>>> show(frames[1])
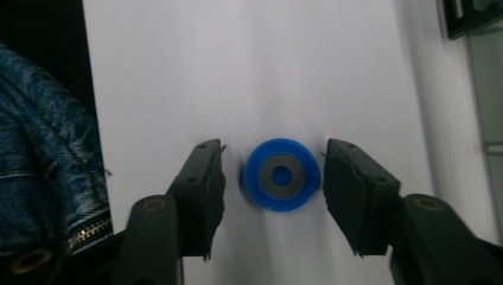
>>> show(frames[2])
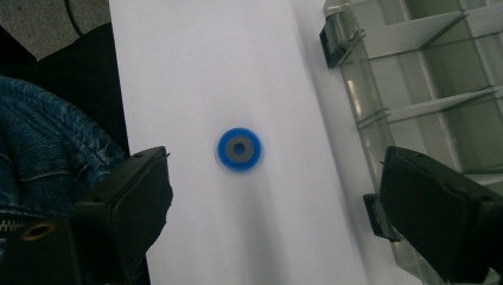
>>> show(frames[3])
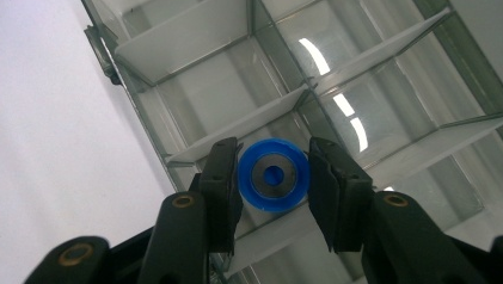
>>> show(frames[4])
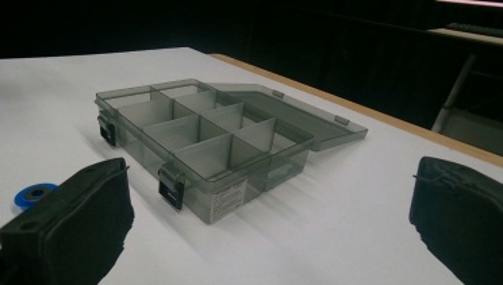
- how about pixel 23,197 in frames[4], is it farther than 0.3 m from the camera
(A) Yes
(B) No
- (B) No
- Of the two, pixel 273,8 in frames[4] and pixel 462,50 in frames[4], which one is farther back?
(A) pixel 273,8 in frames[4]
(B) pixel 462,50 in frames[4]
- (A) pixel 273,8 in frames[4]
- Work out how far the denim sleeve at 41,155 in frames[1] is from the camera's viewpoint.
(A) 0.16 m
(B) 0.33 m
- (A) 0.16 m
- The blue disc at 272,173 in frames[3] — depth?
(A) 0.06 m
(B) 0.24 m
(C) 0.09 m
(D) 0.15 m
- (C) 0.09 m
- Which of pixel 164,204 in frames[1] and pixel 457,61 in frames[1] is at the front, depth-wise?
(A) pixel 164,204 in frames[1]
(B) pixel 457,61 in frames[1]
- (A) pixel 164,204 in frames[1]
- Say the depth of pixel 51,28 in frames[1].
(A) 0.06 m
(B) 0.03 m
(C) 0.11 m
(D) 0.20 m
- (D) 0.20 m
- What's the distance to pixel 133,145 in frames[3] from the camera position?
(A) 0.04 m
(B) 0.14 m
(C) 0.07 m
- (B) 0.14 m
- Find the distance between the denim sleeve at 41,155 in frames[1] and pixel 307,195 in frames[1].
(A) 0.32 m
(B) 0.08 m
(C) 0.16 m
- (C) 0.16 m
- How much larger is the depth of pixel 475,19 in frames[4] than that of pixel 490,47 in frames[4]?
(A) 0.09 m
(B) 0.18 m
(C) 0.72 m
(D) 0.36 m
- (D) 0.36 m
